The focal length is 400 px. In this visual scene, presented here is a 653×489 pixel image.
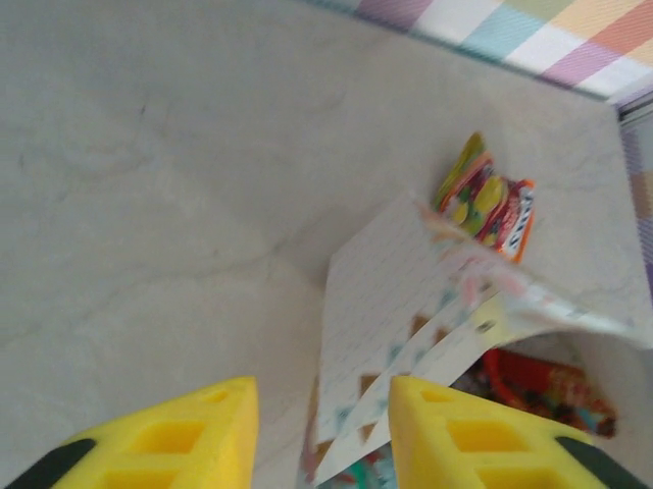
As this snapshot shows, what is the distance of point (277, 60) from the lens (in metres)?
0.466

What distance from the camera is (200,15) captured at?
0.438m

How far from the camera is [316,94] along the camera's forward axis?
1.568 ft

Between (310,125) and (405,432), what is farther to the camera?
(310,125)

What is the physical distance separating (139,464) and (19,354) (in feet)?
1.104

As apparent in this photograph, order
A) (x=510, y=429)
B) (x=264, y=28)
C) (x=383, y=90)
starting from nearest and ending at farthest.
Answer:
(x=510, y=429), (x=264, y=28), (x=383, y=90)

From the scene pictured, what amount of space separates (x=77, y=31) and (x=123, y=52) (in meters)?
0.043

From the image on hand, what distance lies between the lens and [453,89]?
576 millimetres

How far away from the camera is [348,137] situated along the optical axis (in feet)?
1.587

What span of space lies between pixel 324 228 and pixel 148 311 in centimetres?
19.8

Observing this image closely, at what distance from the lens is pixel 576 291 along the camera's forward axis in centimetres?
59.4

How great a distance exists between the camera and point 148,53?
405 millimetres

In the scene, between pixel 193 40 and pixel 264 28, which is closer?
pixel 193 40

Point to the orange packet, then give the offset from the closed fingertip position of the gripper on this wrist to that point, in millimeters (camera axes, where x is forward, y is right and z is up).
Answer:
(489, 199), offset (400, 207, 93)

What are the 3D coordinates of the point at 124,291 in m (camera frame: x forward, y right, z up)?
(0.352, -0.173, -0.041)

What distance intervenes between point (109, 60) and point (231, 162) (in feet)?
0.494

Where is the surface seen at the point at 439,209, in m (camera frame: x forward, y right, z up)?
(0.499, 0.148, 0.046)

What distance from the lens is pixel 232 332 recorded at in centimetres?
38.2
